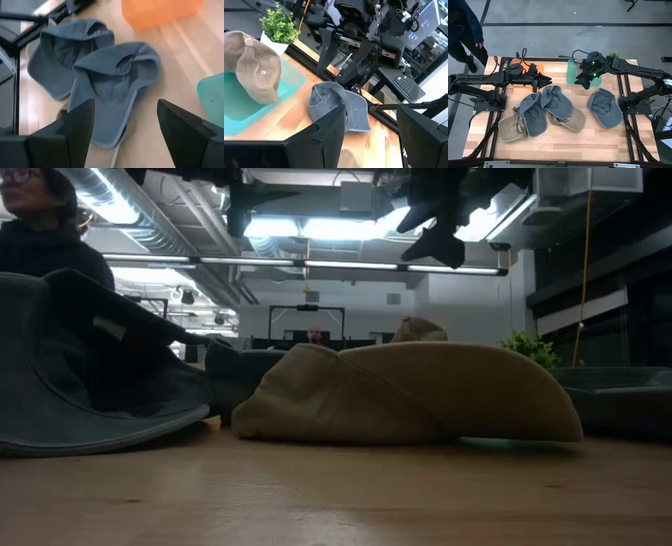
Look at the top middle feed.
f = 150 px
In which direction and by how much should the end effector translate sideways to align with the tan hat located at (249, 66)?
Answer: 23.2 centimetres to the left.
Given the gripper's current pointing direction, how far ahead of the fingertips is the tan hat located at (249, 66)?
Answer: 20.4 centimetres.
